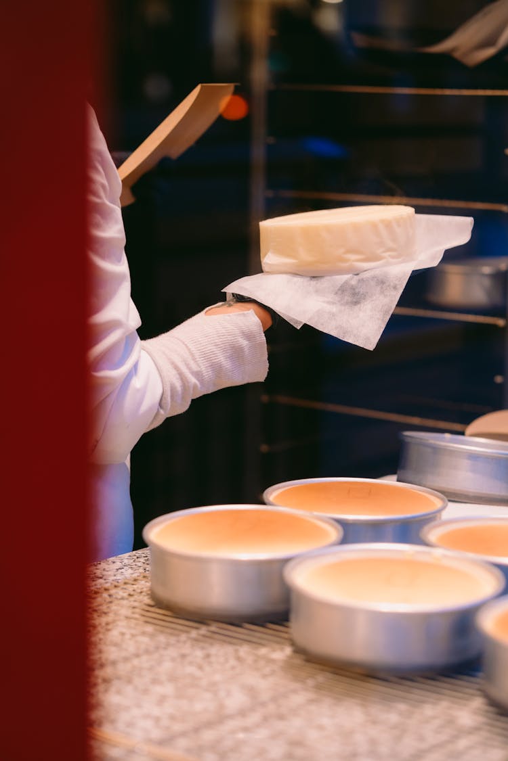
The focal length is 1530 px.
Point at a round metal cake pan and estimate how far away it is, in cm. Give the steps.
Pixel: (231, 564)
Edges: (150, 573), (341, 538)
Apparent size = sqrt((341 - 150)**2 + (573 - 538)**2) = 194 px
Real size ~ 17.2 cm
Depth = focal length * real size / apparent size = 1530 * 17.2 / 194 = 135.6 cm
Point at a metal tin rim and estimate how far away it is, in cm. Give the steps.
Pixel: (231, 555)
Edges: (141, 535), (343, 532)
Apparent size = sqrt((343 - 141)**2 + (535 - 532)**2) = 202 px
Real size ~ 18.5 cm
Depth = focal length * real size / apparent size = 1530 * 18.5 / 202 = 140.1 cm
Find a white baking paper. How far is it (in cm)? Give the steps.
Pixel: (355, 291)
Edges: (227, 291), (469, 237)
Apparent size = sqrt((469 - 227)**2 + (291 - 237)**2) = 248 px
Real size ~ 27.5 cm
Depth = focal length * real size / apparent size = 1530 * 27.5 / 248 = 169.7 cm
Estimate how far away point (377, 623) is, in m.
1.232
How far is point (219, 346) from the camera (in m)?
1.766
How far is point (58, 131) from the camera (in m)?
0.991
